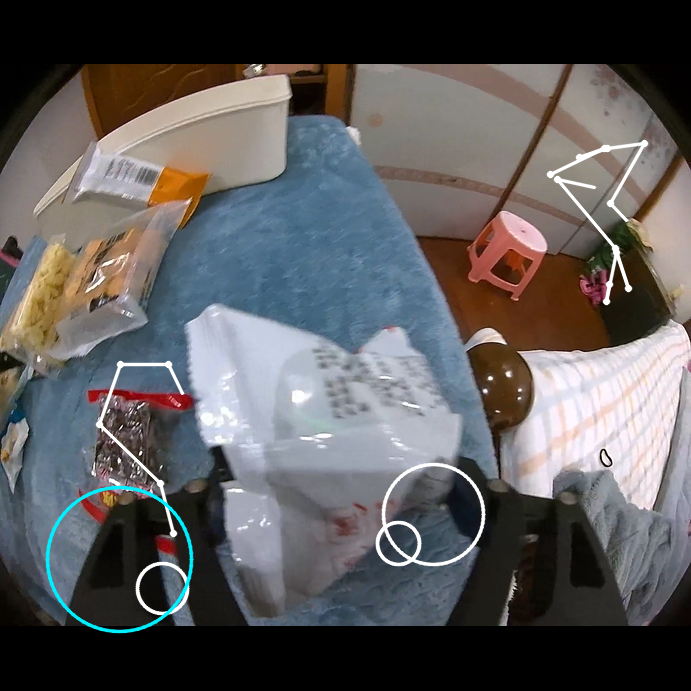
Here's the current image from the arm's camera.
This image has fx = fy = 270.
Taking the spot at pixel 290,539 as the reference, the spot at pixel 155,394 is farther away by 1.2 inches.
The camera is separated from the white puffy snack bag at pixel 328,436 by 3.0 inches.
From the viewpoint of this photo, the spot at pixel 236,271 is 6.0 inches away.
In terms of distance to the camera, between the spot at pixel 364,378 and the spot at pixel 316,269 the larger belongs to the spot at pixel 316,269.
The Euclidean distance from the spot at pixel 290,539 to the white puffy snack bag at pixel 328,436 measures 1.5 inches.
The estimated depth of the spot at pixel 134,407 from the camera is 3.8 inches.
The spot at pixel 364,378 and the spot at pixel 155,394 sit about 3.9 inches from each other.
